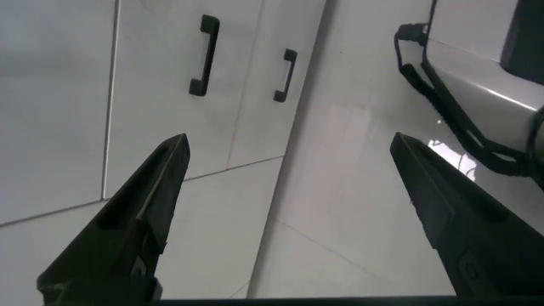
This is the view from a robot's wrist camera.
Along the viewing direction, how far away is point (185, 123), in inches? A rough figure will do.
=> 15
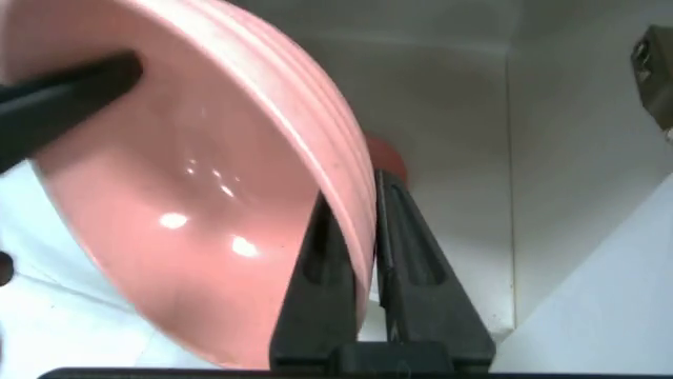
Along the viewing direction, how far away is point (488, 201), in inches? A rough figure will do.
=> 16
